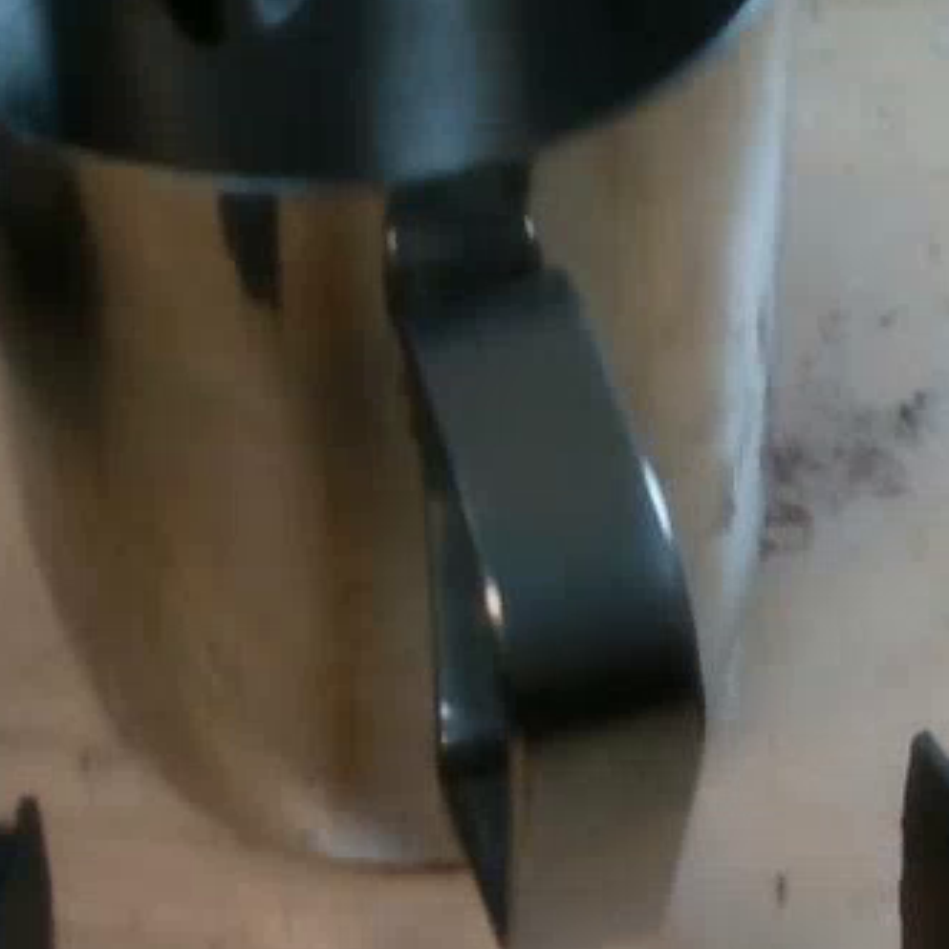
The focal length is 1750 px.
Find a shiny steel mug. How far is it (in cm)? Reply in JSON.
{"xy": [356, 342], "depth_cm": 12.4}
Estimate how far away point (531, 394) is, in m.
0.115
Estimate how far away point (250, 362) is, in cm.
12.7
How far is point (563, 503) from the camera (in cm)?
11.1
